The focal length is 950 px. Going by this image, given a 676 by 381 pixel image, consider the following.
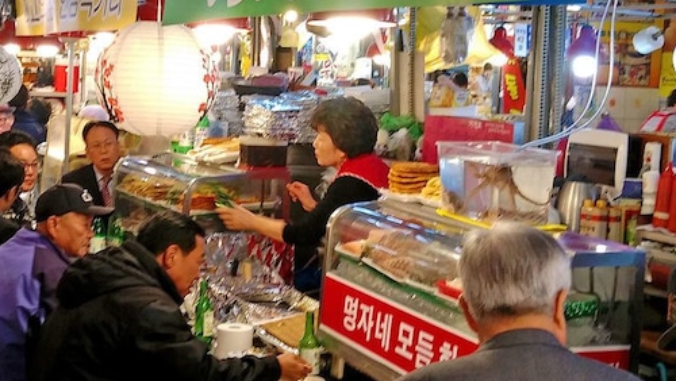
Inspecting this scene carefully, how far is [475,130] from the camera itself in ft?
16.4

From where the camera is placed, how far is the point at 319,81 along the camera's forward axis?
10.6m

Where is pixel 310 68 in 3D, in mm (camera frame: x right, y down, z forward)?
(-348, -1517, 11752)

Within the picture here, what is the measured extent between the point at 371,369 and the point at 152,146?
412cm

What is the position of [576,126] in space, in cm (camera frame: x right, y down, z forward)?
(106, -29, 432)

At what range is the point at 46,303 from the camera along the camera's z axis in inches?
188

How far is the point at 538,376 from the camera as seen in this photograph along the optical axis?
7.80 ft

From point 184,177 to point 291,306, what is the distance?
1.21 metres

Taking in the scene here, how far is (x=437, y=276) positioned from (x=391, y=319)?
1.00ft

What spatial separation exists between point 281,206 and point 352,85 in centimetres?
359

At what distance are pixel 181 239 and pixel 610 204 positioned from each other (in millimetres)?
2450

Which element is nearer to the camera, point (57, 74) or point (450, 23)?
point (450, 23)

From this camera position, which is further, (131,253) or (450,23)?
(450,23)

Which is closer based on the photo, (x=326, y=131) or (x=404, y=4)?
(x=404, y=4)

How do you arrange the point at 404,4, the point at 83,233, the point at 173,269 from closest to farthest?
1. the point at 404,4
2. the point at 173,269
3. the point at 83,233

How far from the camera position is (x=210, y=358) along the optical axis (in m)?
3.78

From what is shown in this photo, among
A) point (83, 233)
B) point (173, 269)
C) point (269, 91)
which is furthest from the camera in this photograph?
point (269, 91)

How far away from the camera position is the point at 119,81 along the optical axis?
5.11 meters

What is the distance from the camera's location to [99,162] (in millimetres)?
7257

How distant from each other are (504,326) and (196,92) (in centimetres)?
315

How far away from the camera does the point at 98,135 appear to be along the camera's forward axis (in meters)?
7.21

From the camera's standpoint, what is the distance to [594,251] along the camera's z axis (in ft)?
10.9

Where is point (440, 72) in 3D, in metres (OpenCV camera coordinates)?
(0.95, -1.11, 8.97)
